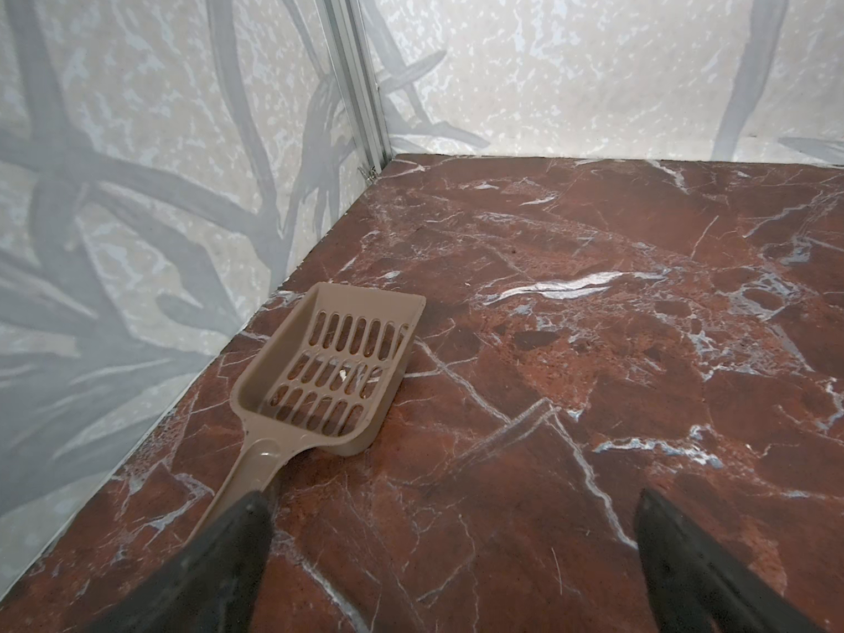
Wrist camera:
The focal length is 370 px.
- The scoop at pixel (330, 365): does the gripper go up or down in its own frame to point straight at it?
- down
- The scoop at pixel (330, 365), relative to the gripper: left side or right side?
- left
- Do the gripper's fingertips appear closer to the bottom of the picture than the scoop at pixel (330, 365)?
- yes
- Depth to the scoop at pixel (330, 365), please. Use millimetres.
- approximately 238 mm
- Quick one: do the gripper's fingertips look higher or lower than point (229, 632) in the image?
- higher
